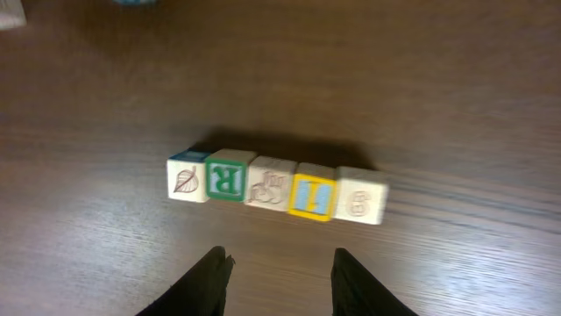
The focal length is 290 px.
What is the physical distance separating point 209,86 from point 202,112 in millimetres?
21

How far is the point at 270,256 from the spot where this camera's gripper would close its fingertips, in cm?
15.7

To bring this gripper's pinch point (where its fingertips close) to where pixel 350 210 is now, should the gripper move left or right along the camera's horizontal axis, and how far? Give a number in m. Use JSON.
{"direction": "right", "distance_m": 0.048}

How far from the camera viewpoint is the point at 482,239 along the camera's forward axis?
208 mm

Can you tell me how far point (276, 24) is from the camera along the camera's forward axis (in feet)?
0.655

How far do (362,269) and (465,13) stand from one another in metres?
0.184

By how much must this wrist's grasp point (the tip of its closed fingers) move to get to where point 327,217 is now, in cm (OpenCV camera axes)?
(3.4, 0.6, 9.8)

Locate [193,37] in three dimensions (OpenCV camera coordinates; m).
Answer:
(-0.064, -0.090, 0.212)

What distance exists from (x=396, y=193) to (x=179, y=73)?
0.190 meters

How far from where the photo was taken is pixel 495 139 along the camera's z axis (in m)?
0.191

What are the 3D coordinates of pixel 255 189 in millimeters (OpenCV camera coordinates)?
(-16, 22, 198)

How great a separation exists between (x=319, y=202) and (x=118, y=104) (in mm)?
183

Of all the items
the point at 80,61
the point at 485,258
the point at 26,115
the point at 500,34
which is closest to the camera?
the point at 500,34

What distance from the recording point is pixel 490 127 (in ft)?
0.622

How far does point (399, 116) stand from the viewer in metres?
0.199

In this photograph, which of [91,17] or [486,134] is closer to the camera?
[486,134]

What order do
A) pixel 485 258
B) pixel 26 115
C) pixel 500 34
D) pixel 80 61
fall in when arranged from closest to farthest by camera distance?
pixel 500 34 → pixel 485 258 → pixel 80 61 → pixel 26 115

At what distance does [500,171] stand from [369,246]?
0.346 ft

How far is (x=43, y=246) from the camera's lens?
29.1 centimetres

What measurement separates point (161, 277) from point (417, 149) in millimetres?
253

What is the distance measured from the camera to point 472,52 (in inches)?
7.15

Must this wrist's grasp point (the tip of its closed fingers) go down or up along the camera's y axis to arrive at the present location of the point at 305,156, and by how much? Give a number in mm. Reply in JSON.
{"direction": "up", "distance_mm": 35}

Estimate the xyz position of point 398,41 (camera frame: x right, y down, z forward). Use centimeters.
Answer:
(8.0, -7.7, 18.8)

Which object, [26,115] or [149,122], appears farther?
[26,115]

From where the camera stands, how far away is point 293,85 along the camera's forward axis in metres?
0.207

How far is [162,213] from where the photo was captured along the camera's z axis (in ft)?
0.833

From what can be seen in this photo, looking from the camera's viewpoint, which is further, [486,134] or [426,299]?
[426,299]
